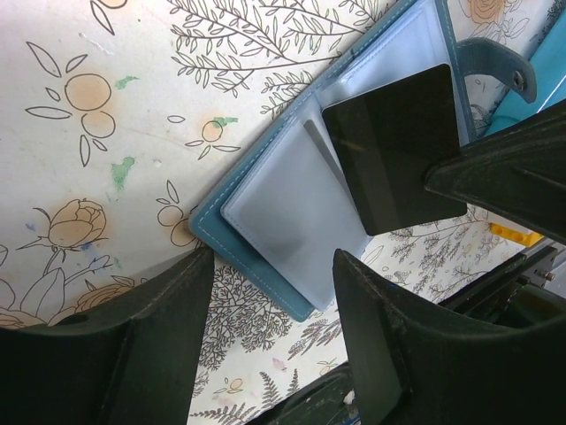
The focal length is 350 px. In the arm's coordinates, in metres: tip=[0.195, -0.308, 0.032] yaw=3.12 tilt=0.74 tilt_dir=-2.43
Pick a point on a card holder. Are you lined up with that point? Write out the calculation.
Card holder: at (256, 227)
Going straight down, the gripper lands at: (265, 252)
Gap right in the image ~ -0.004 m
Gap up in the image ~ 0.013 m
Image right, in the arm's axes = (cos(yaw), sin(yaw)) = (cos(3.12), sin(3.12)) = (-1.000, 0.022)
Image up, in the arm's axes = (-sin(yaw), cos(yaw)) = (-0.022, -1.000)
Move = gap right * image right + gap up * image up = -0.004 * (-1.000, 0.022) + 0.013 * (-0.022, -1.000) = (0.004, -0.013) m
Target = tip + move = (0.195, -0.308) + (0.004, -0.013) = (0.199, -0.321) m
Length of the move = sqrt(0.004**2 + (-0.013)**2) = 0.014 m
Lined up (within 0.02 m)? 0.014 < 0.02, so yes
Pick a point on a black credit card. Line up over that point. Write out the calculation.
Black credit card: at (395, 130)
Going straight down, the gripper lands at: (265, 252)
Gap right in the image ~ 0.062 m
Gap up in the image ~ 0.049 m
Image right, in the arm's axes = (cos(yaw), sin(yaw)) = (cos(3.12), sin(3.12)) = (-1.000, 0.022)
Image up, in the arm's axes = (-sin(yaw), cos(yaw)) = (-0.022, -1.000)
Move = gap right * image right + gap up * image up = 0.062 * (-1.000, 0.022) + 0.049 * (-0.022, -1.000) = (-0.063, -0.048) m
Target = tip + move = (0.195, -0.308) + (-0.063, -0.048) = (0.132, -0.356) m
Length of the move = sqrt((-0.063)**2 + (-0.048)**2) = 0.079 m
Already lined up (within 0.02 m)? 0.079 >= 0.02, so no
